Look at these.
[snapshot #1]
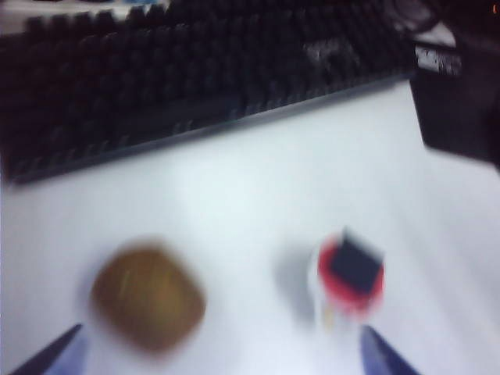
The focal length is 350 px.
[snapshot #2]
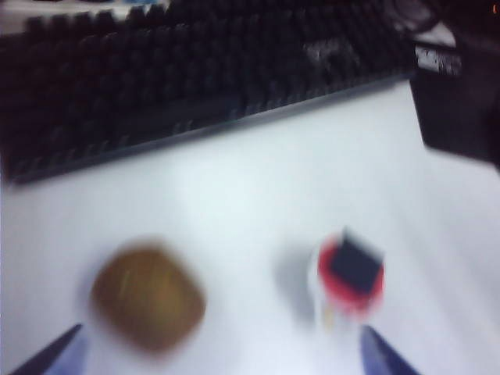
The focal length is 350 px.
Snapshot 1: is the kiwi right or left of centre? left
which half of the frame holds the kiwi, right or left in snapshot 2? left
